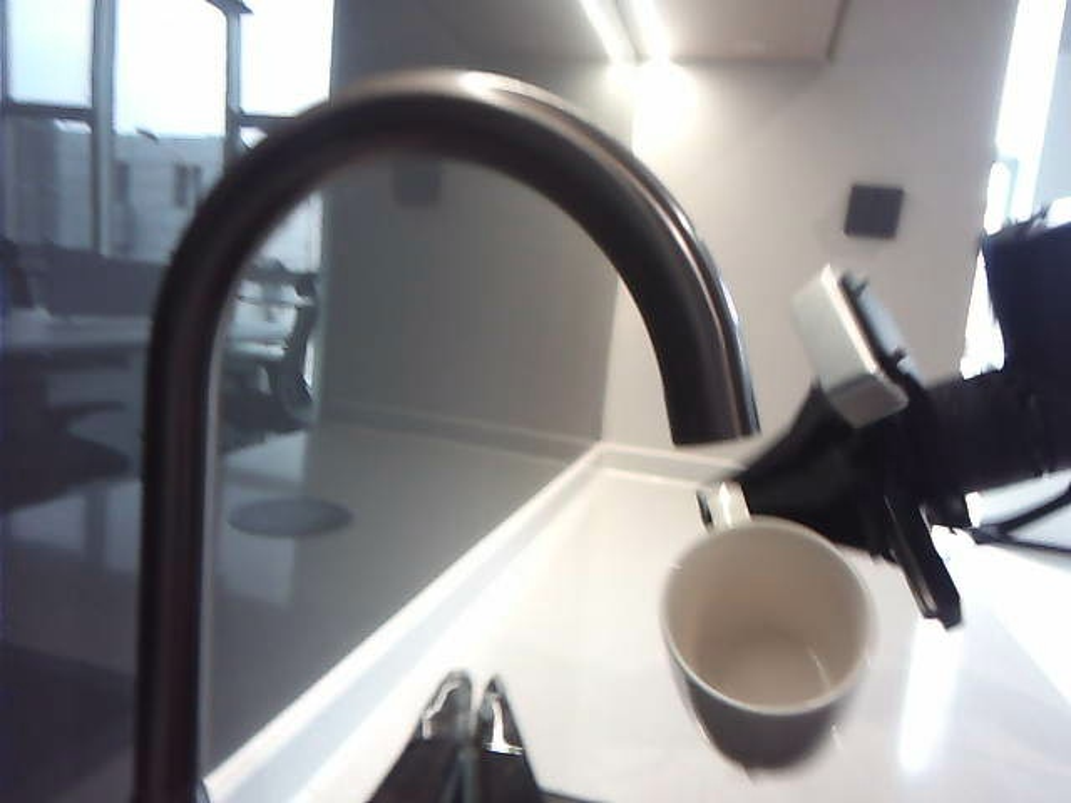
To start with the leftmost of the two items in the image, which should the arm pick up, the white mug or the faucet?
the faucet
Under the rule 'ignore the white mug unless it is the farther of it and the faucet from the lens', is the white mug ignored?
no
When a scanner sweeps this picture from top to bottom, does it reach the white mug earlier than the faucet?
no
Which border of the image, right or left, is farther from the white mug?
left
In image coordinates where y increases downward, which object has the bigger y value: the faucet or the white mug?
the white mug
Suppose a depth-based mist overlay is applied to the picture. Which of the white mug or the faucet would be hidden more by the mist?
the white mug
